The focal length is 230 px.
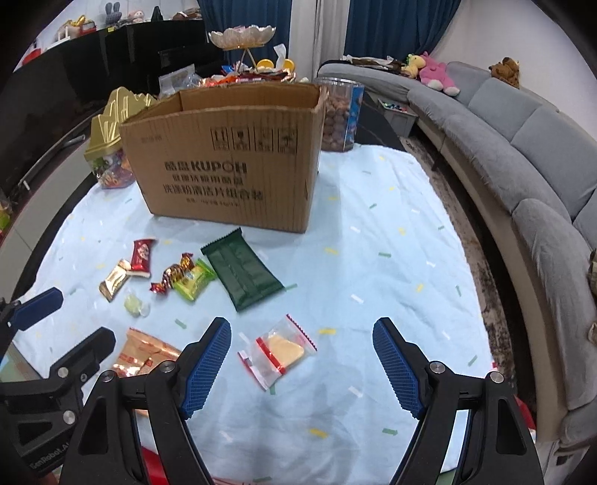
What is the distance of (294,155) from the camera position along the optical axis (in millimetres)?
189

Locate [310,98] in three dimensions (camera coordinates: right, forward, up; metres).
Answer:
(0.012, 0.258, 0.214)

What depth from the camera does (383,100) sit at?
147.2cm

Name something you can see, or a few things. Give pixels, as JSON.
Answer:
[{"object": "clear zip pouch", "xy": [278, 351]}]

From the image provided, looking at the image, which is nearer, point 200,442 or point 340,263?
point 200,442

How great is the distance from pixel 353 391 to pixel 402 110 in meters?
1.878

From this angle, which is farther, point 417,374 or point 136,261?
point 136,261

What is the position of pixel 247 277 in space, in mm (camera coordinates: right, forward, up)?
(-55, 228, -21)

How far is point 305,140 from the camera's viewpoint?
0.176 meters

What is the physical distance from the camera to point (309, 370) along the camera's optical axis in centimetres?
18.2

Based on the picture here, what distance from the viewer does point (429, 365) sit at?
0.228ft

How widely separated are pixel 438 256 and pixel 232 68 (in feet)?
3.422

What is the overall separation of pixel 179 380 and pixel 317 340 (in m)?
0.149

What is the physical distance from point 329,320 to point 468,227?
105.2 cm

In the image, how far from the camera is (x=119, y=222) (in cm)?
28.0

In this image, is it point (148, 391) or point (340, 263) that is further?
point (340, 263)

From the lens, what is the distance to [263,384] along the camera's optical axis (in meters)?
0.171

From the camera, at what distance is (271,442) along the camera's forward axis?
0.141m
